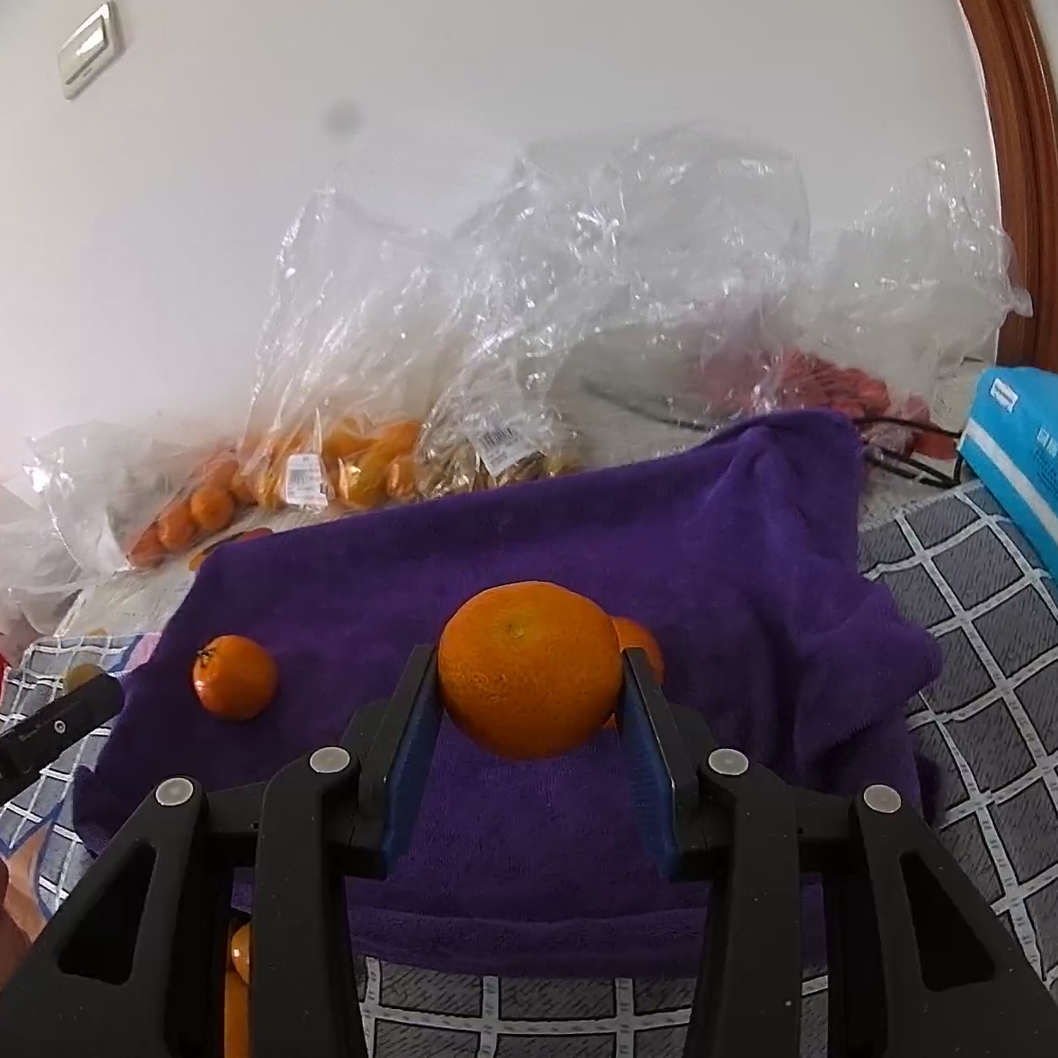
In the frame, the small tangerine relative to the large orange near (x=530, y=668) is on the left.
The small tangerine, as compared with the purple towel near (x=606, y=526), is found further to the left in the image.
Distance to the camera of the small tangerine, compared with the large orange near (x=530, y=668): farther.
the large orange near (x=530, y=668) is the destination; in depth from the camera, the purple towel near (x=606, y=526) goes closer
